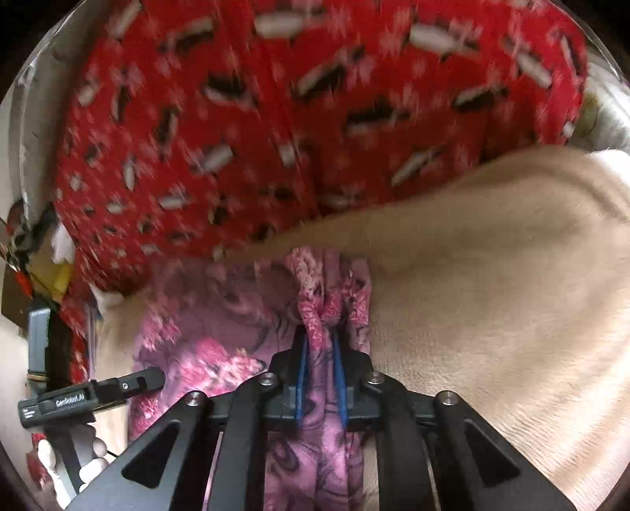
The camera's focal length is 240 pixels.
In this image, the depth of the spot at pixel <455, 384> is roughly 0.072 meters.
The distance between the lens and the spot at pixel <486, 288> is 0.080 meters.
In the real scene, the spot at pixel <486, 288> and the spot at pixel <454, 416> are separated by 0.053 meters, point to point.
